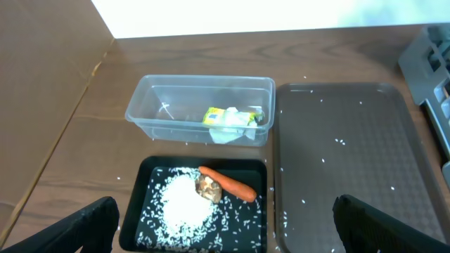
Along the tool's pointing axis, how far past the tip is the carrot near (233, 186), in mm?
286 mm
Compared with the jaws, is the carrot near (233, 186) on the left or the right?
Right
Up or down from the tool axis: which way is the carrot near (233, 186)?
Down
